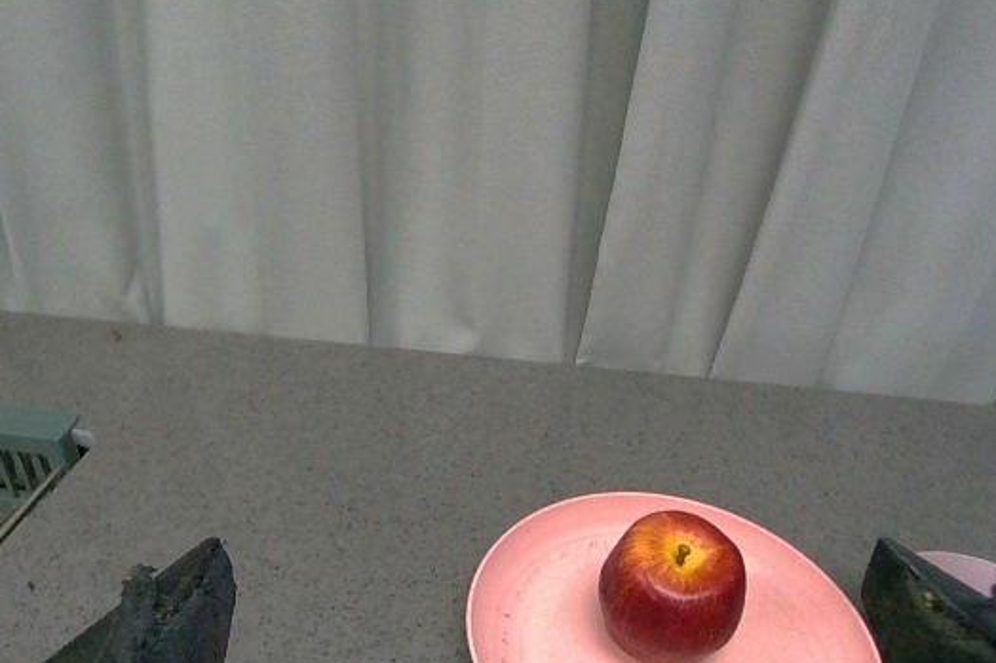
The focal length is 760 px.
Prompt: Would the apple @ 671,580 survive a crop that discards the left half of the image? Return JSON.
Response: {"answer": "yes"}

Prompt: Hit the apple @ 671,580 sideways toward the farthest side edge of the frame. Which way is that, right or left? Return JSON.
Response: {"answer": "left"}

